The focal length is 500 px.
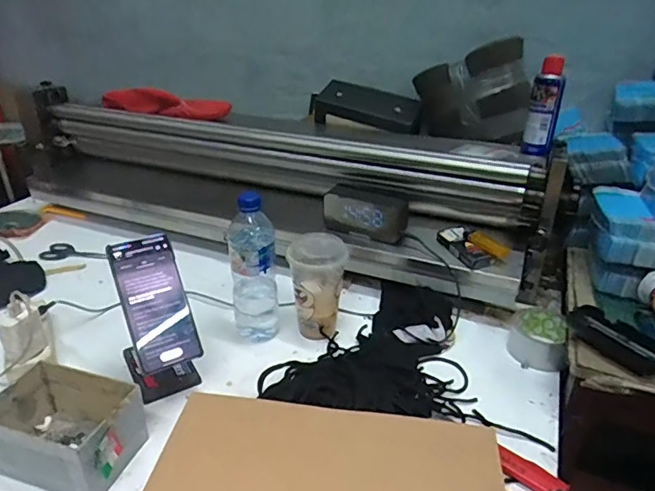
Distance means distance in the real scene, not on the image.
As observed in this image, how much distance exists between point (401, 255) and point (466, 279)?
0.356 ft

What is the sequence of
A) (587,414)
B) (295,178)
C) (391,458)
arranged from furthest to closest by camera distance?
1. (295,178)
2. (587,414)
3. (391,458)

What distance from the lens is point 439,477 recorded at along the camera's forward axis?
482mm

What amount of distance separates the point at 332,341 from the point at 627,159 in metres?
0.544

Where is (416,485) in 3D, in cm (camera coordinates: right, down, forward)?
(8.5, 22.9, 47.5)

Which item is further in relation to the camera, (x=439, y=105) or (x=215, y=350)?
(x=439, y=105)

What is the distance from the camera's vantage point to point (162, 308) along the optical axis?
607mm

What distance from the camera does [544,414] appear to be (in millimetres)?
623

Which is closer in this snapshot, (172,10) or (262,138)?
(262,138)

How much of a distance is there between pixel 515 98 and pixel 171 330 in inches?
28.11

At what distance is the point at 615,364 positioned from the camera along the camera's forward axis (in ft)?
1.863

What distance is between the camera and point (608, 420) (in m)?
0.612

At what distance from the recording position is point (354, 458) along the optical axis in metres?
0.492

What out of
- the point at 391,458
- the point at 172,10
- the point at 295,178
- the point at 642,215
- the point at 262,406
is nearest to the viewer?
the point at 391,458

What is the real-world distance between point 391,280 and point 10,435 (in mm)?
550

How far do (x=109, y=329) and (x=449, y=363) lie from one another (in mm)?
510

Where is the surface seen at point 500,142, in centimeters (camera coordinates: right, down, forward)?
(32.0, -19.0, 91.8)

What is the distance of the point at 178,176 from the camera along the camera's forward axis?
110.6 cm

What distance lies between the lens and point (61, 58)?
1616 millimetres

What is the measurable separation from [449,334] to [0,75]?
1.792m

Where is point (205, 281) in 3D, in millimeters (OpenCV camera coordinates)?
(-226, 68, 926)

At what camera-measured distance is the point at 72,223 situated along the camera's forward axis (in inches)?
44.11

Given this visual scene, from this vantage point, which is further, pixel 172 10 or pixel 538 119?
pixel 172 10
